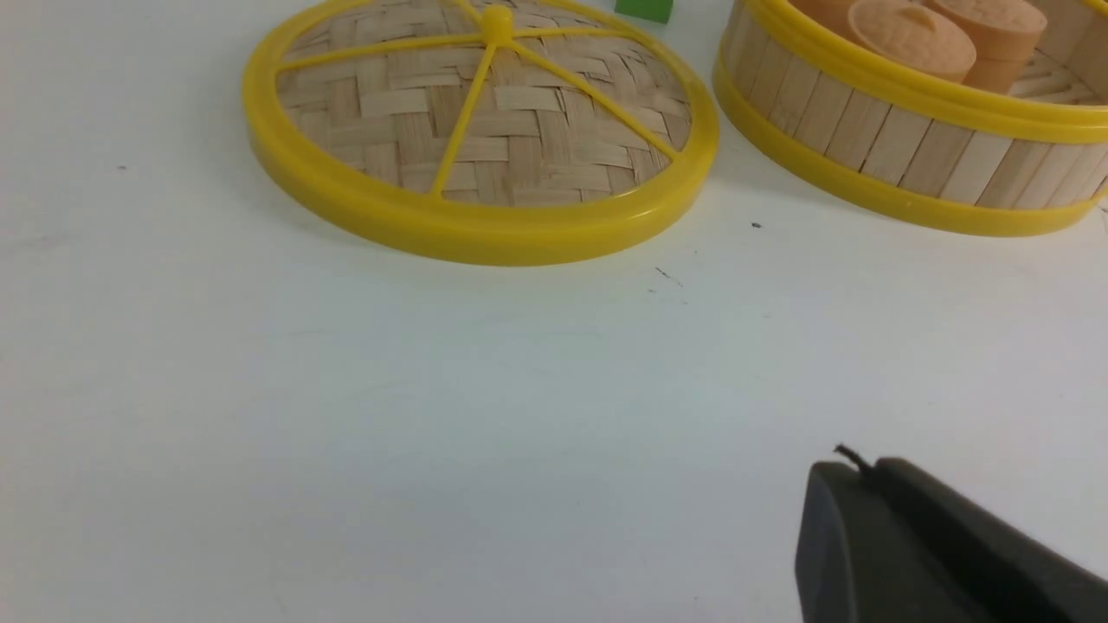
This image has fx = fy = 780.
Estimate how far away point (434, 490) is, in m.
0.23
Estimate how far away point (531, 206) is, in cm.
31.0
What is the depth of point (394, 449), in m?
0.24
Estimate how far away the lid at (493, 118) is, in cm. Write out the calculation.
Real size ≈ 20.1 cm
Edge pixels: (286, 118), (714, 118)
Size in the image = 714 - 286 = 428 px
Depth = focal length × real size / size in the image = 780 × 20.1 / 428 = 36.6 cm
